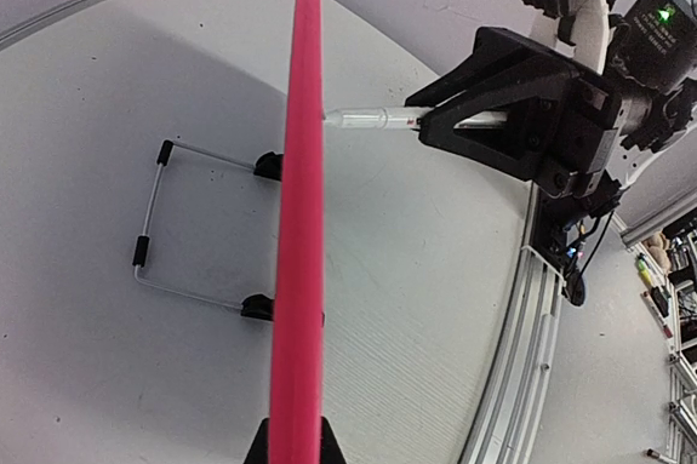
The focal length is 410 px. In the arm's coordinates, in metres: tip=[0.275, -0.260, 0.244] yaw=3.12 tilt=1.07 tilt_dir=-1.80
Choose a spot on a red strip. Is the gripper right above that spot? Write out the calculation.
Red strip: pixel (297, 353)
Where the gripper would land: (188, 449)
Error right in the image ≈ -0.020 m (as if seen from straight overhead; perspective puts the point's pixel right of the landing spot)
Error up in the image ≈ 0.005 m
Image right, in the arm's axes = (cos(yaw), sin(yaw)) = (cos(3.12), sin(3.12)) = (-1.000, 0.022)
Image up, in the arm's axes = (-sin(yaw), cos(yaw)) = (-0.022, -1.000)
Move = error right × image right + error up × image up = -0.020 × (-1.000, 0.022) + 0.005 × (-0.022, -1.000) = (0.020, -0.005) m
Goal = tip + move = (0.275, -0.260) + (0.020, -0.005) = (0.295, -0.265) m
Distance to move = √(0.020² + (-0.005)²) = 0.021 m
Lined up (within 0.02 m)? 0.021 ≥ 0.02, so no
